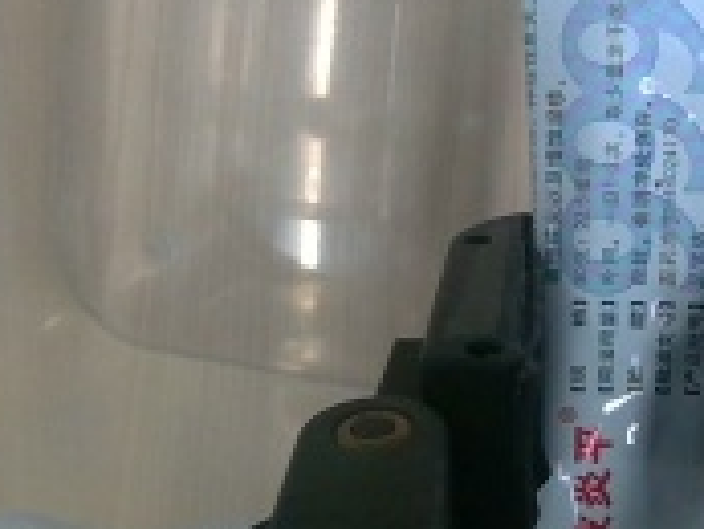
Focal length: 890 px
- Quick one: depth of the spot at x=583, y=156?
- 8.8 centimeters.
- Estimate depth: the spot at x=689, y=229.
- 8.7 centimeters.
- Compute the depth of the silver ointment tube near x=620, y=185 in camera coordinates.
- 8.7 centimeters.
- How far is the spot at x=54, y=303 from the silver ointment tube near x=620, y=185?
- 20.7 centimeters.
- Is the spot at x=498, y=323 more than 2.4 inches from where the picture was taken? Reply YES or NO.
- YES.
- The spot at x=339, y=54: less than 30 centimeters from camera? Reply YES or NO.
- YES.
